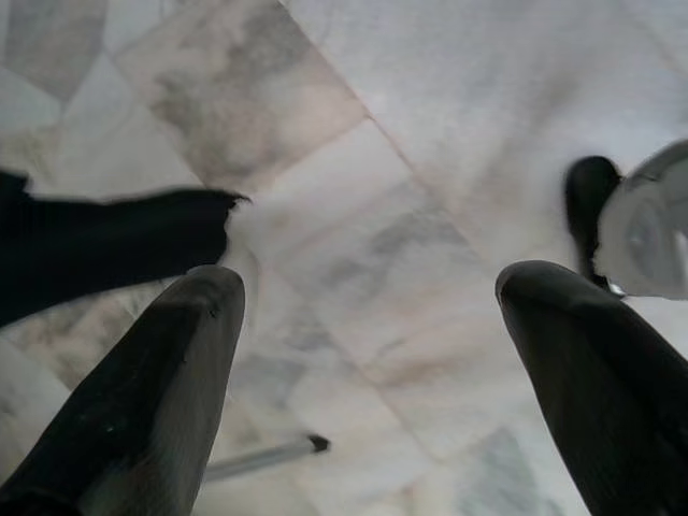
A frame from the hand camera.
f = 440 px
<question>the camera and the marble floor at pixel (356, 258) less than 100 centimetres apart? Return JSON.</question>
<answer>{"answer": true}</answer>
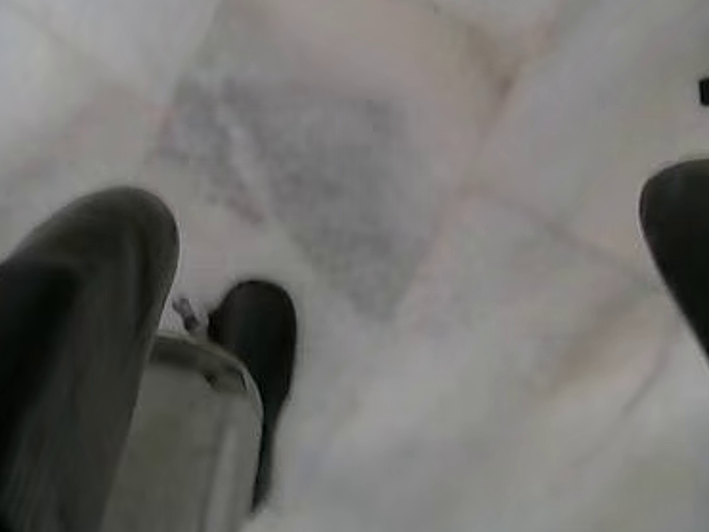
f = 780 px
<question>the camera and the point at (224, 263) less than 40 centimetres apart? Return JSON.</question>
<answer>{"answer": false}</answer>
